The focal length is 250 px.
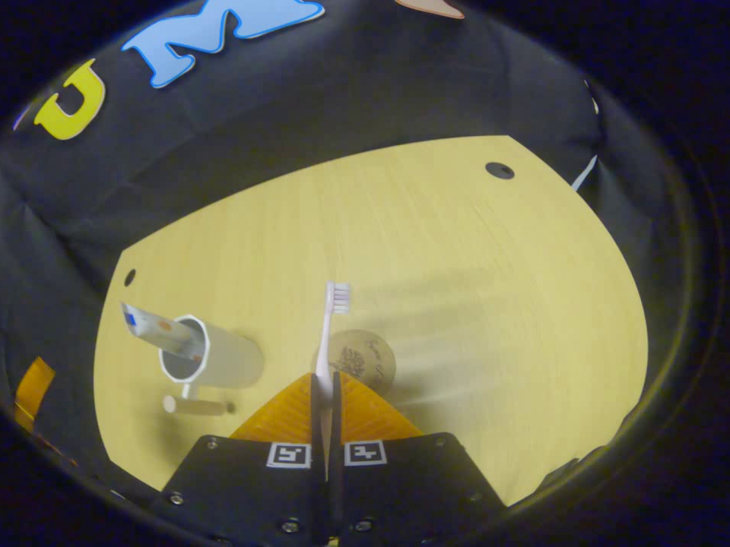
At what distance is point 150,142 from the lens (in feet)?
0.90

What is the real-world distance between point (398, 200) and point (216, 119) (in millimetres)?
362

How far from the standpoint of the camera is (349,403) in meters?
0.10

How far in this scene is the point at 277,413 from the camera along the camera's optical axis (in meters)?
0.09

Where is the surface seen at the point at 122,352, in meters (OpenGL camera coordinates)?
(-0.492, -0.190, -0.292)

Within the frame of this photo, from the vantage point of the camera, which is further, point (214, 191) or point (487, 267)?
point (214, 191)

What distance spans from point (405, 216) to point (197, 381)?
0.34 meters

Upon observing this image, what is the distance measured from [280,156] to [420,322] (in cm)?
41.7

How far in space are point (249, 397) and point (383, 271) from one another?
24.8cm

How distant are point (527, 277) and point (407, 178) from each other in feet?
0.85

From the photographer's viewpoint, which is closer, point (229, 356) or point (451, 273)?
point (229, 356)

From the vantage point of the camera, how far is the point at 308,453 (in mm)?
58

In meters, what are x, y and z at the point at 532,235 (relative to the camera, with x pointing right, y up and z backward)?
(0.243, 0.061, -0.288)

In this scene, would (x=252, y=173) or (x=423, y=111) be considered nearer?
(x=423, y=111)

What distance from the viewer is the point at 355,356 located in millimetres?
251

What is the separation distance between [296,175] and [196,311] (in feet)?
1.16

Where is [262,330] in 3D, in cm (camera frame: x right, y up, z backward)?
(-13.0, -8.5, -28.9)

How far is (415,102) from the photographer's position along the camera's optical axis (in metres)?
0.33

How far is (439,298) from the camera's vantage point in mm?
274

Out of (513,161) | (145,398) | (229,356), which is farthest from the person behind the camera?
(513,161)

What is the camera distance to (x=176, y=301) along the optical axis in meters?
0.33

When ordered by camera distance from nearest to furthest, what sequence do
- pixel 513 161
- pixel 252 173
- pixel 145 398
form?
pixel 145 398 → pixel 513 161 → pixel 252 173

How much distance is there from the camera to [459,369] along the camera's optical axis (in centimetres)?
22.8
